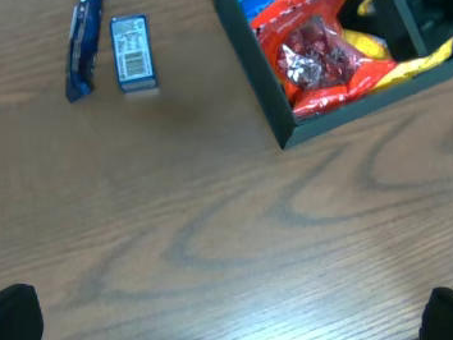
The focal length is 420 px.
Prompt: The dark blue snack bar located at <86, 22>: still ahead of the fingertips after they advance 20 cm in the direction they face? Return a boolean.
Response: True

Prompt: Tell me the horizontal and vertical moves to align the end effector with the dark blue snack bar located at <86, 22>. Report lengths in centimeters.
Response: 14.9 cm left / 1.2 cm up.

